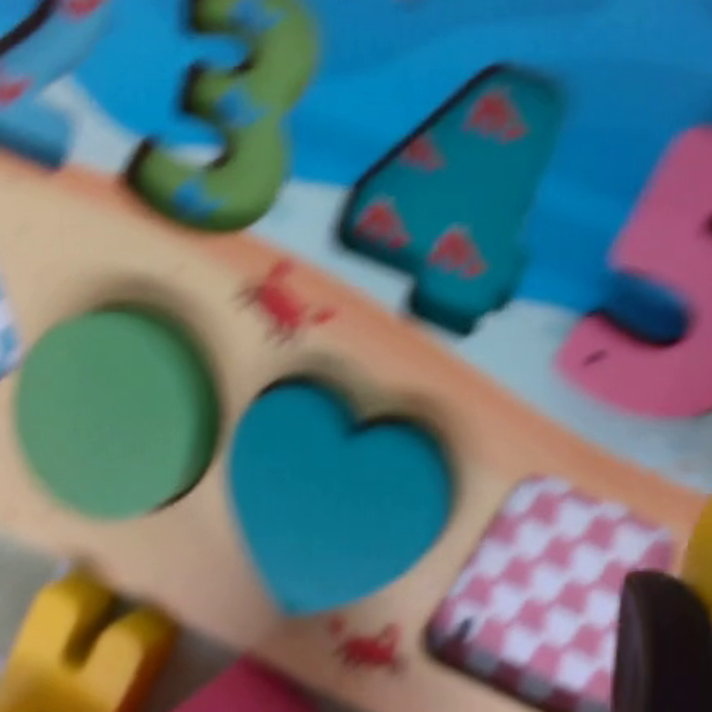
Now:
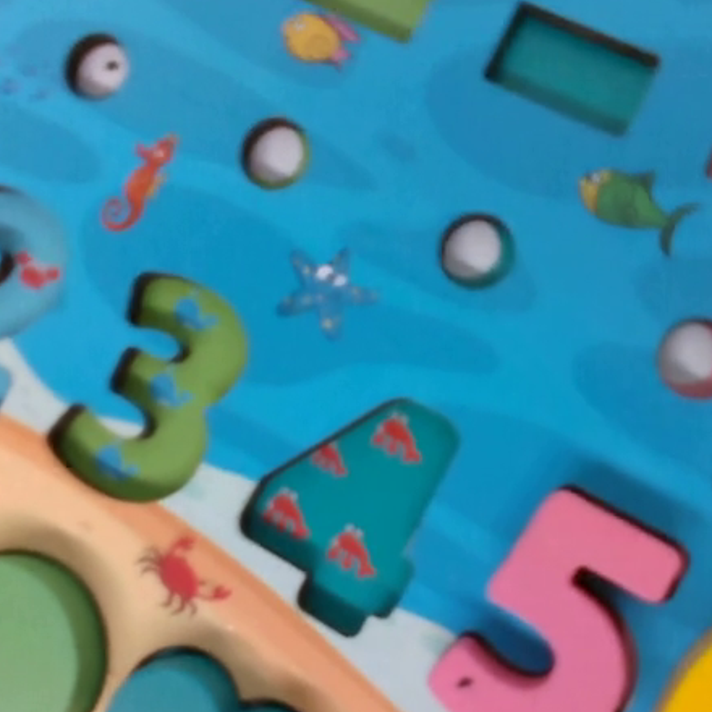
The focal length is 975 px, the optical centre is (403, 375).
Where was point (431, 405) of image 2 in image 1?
[528, 67]
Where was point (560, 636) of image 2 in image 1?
[698, 289]
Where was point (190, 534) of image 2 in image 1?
[284, 259]
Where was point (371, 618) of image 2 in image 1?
[486, 313]
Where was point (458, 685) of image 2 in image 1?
[587, 362]
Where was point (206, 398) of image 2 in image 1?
[279, 109]
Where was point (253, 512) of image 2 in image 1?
[348, 225]
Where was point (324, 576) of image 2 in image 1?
[432, 280]
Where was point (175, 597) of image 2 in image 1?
[279, 327]
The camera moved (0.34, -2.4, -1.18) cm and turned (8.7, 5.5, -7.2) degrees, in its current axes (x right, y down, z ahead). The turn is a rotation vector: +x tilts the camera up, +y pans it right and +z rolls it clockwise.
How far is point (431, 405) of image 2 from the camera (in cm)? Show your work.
In image 1: (528, 67)
Lens distortion: small
With the camera's turn undone = (528, 67) rotated by (-8.7, -5.5, 7.2) degrees = (458, 237)
Parallax in y = 237 - 405 = -168 px
Pixels from centre = 237 - 375 = -138 px
Depth = (focal length * move down - pixels from centre * move ahead) / parallax = (975 * (-2.4) - (-138) * (-1.18)) / (-168) = (-2340 - 162.84) / (-168) = -2502.84 / (-168) = 14.9 cm
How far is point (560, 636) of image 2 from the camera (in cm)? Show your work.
In image 1: (698, 289)
Lens distortion: small
With the camera's turn undone = (698, 289) rotated by (-8.7, -5.5, 7.2) degrees = (598, 468)
Parallax in y = 468 - 636 = -168 px
Pixels from centre = 468 - 375 = 93 px
Depth = (focal length * move down - pixels from centre * move ahead) / parallax = (975 * (-2.4) - 93 * (-1.18)) / (-168) = (-2340 - (-109.74)) / (-168) = -2230.26 / (-168) = 13.3 cm
